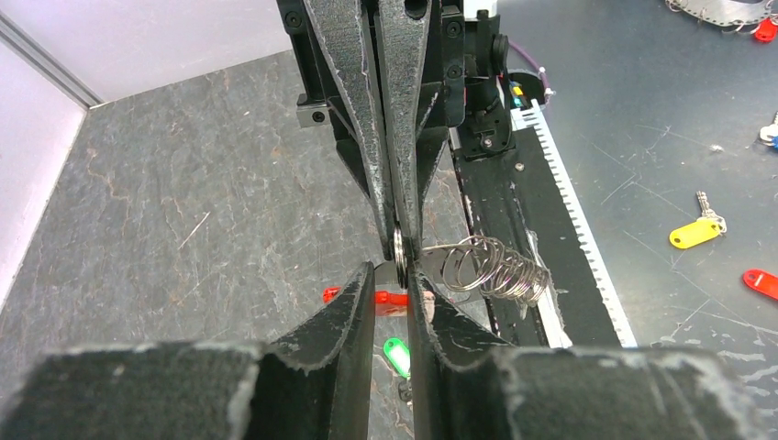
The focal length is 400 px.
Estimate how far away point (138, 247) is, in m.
0.59
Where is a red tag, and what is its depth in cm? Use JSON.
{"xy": [760, 280], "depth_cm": 37.8}
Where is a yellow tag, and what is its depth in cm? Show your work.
Pixel: (701, 231)
Edges: (670, 242), (718, 224)
Size in pixels = sqrt((718 - 670)^2 + (242 - 224)^2) = 51 px
Real size: about 5.1 cm
Depth = focal length * real size / size in pixels = 400 * 5.1 / 51 = 40.0 cm
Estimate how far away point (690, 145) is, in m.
0.47
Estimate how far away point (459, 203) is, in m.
0.50
